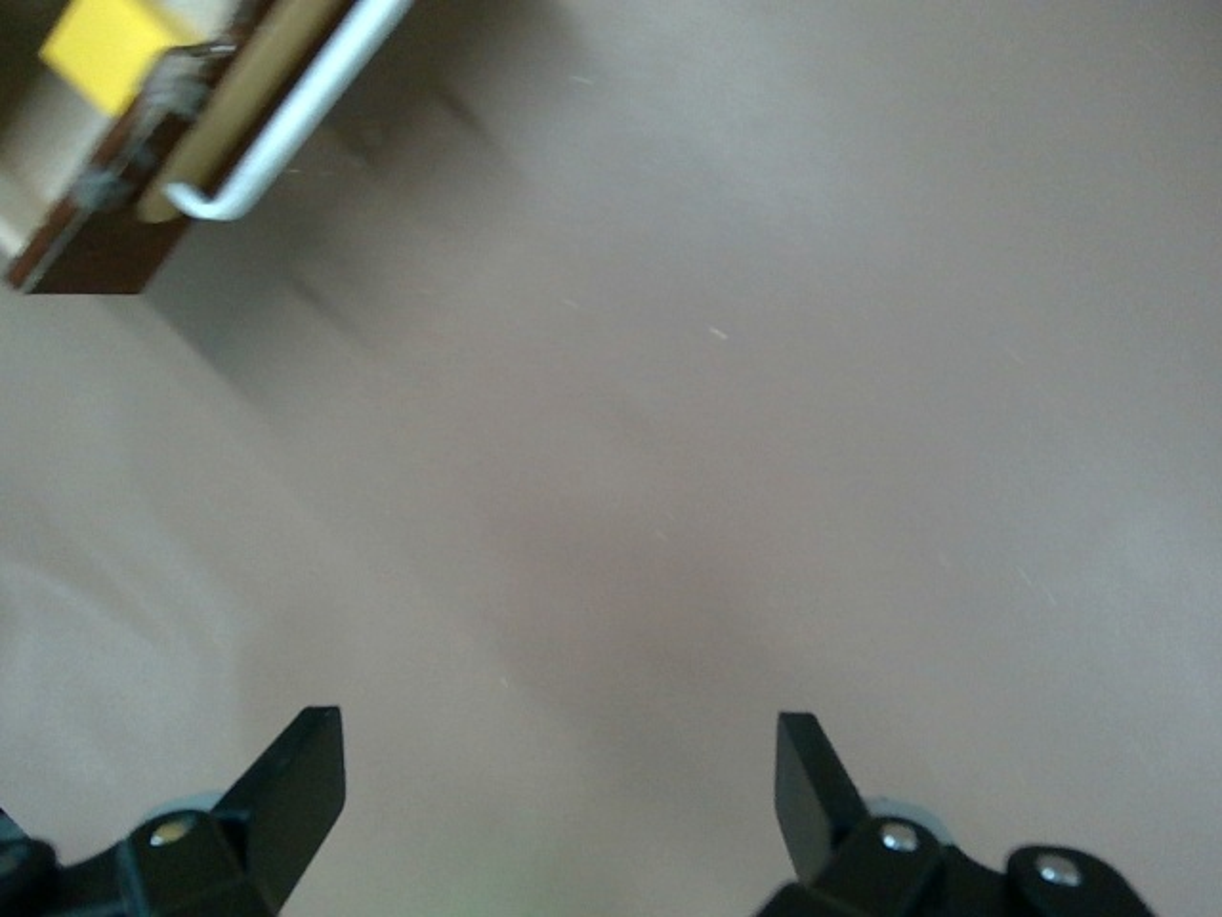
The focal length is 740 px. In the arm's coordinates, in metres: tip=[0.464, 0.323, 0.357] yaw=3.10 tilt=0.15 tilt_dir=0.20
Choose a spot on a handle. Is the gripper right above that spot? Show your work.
Handle: pixel (252, 170)
Going straight down, the gripper lands at: (671, 468)
Offset right in the picture ~ -0.199 m
Offset up in the picture ~ 0.175 m
Picture right, in the arm's axes = (cos(yaw), sin(yaw)) = (cos(3.10), sin(3.10)) = (-0.999, 0.042)
Picture up, in the arm's axes = (-sin(yaw), cos(yaw)) = (-0.042, -0.999)
Move = offset right * picture right + offset up * picture up = -0.199 * (-0.999, 0.042) + 0.175 * (-0.042, -0.999) = (0.191, -0.183) m
Goal = tip + move = (0.464, 0.323) + (0.191, -0.183) = (0.655, 0.140) m
Length of the move = sqrt(0.191**2 + (-0.183)**2) = 0.265 m
Lined up (within 0.02 m)? 0.265 >= 0.02, so no
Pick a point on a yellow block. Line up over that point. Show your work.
Yellow block: pixel (104, 46)
Going straight down, the gripper lands at: (671, 468)
Offset right in the picture ~ -0.259 m
Offset up in the picture ~ 0.229 m
Picture right, in the arm's axes = (cos(yaw), sin(yaw)) = (cos(3.10), sin(3.10)) = (-0.999, 0.042)
Picture up, in the arm's axes = (-sin(yaw), cos(yaw)) = (-0.042, -0.999)
Move = offset right * picture right + offset up * picture up = -0.259 * (-0.999, 0.042) + 0.229 * (-0.042, -0.999) = (0.249, -0.240) m
Goal = tip + move = (0.464, 0.323) + (0.249, -0.240) = (0.713, 0.083) m
Length of the move = sqrt(0.249**2 + (-0.240)**2) = 0.346 m
Lined up before the move (within 0.02 m)? 0.346 >= 0.02, so no
